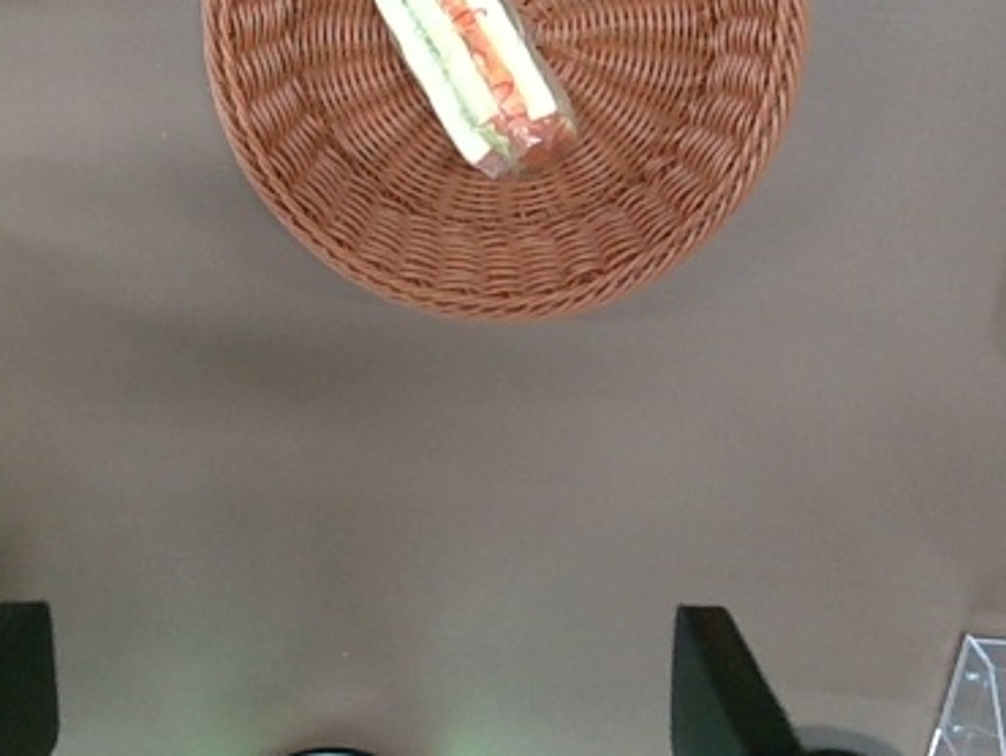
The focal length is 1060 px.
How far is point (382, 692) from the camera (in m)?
0.71
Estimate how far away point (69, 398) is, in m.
0.65
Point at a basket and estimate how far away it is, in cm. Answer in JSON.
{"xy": [362, 186], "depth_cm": 57.9}
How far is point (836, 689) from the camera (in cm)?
69.6
